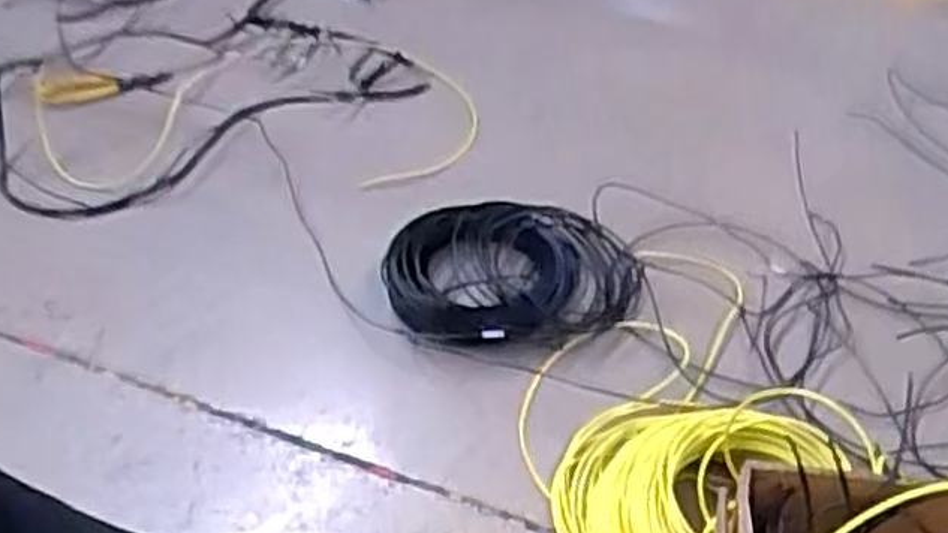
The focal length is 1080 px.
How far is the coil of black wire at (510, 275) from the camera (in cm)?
115.5
